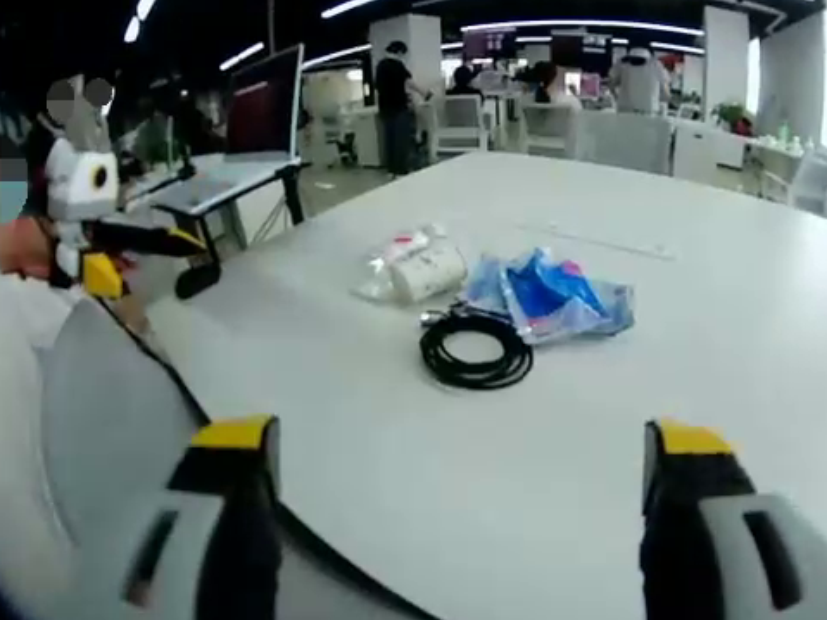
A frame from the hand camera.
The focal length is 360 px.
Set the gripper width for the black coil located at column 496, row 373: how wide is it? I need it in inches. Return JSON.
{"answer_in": 4.5}
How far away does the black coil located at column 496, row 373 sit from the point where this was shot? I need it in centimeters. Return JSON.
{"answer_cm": 34.2}
